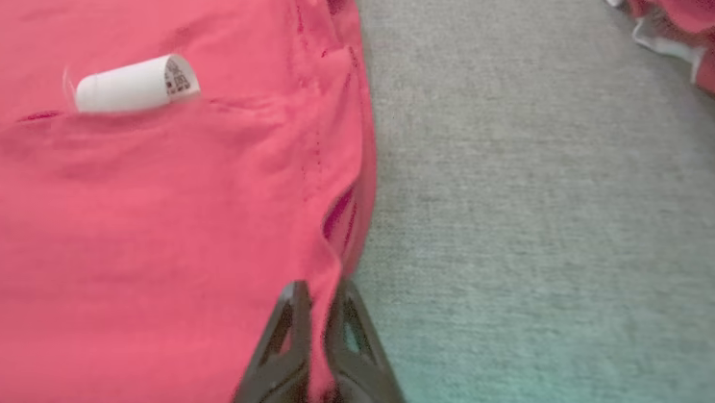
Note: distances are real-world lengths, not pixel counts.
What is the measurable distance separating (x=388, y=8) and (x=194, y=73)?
87mm

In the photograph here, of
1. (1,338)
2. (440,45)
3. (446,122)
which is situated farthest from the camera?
(440,45)

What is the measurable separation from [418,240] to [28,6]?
0.196 meters

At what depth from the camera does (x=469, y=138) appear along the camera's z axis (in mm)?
143

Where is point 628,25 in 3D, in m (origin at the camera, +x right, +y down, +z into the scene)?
(0.097, -0.063, 0.187)

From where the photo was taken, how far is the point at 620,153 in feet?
0.457

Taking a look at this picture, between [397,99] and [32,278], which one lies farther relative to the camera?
[397,99]

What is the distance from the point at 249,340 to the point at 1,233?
71mm

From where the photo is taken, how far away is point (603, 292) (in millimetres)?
108

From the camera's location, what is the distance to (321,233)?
105 millimetres

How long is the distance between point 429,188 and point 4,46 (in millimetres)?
166

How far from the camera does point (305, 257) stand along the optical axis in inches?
4.06

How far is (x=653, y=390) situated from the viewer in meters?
0.094

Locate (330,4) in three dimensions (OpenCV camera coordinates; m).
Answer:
(-0.011, -0.072, 0.183)

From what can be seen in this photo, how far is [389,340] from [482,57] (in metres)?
0.113

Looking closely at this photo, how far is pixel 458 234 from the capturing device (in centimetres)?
11.9

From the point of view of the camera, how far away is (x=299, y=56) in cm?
15.5

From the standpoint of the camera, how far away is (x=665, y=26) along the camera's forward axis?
16.9 centimetres

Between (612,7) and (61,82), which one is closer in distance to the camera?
(61,82)

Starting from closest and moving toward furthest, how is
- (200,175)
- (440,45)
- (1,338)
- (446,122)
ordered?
(1,338) → (200,175) → (446,122) → (440,45)

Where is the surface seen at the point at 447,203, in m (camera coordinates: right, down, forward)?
(0.023, 0.001, 0.126)

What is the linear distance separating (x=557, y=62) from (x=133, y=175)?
14.0 centimetres

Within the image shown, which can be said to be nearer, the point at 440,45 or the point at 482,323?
the point at 482,323
